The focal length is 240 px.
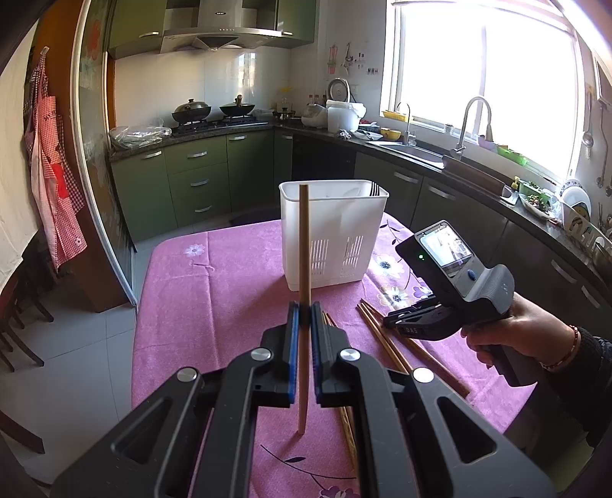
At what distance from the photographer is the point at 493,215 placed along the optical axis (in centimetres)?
64.5

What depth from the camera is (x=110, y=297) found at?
40.54 inches

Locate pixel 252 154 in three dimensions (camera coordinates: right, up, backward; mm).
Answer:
(-399, 761, -1714)

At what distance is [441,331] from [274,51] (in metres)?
2.628

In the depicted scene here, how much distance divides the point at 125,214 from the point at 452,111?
2392mm

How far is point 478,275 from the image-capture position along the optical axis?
191mm

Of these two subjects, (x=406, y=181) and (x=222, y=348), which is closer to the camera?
(x=222, y=348)

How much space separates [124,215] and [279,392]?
1.848 m

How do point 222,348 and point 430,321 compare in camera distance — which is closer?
point 430,321

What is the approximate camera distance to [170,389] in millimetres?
57

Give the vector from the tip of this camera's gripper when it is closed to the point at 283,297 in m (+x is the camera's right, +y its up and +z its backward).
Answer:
(-0.030, -0.036, -0.227)

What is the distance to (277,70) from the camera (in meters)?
1.876

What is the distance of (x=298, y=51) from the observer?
1709 millimetres

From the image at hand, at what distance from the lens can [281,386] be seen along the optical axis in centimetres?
6.8

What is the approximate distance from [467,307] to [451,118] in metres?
1.600

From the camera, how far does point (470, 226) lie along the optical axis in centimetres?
74.4

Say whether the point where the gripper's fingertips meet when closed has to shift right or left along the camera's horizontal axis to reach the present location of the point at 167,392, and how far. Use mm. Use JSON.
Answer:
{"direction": "left", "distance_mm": 42}

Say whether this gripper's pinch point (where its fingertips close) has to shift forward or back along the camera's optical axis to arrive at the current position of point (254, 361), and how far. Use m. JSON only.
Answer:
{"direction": "back", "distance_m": 0.056}

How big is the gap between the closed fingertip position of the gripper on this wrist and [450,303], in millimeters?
144

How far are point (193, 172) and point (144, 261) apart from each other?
755 millimetres

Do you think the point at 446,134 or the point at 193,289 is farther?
the point at 446,134

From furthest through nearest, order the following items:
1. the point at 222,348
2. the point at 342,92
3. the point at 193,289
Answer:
the point at 342,92 → the point at 193,289 → the point at 222,348

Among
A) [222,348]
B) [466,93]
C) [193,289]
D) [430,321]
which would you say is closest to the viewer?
[430,321]

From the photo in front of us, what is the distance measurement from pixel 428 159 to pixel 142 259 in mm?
2046

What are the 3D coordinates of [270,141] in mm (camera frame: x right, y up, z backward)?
(-260, 877, -1734)

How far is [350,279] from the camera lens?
1.264 ft

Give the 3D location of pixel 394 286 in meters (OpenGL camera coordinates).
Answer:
(0.159, -0.061, -0.386)
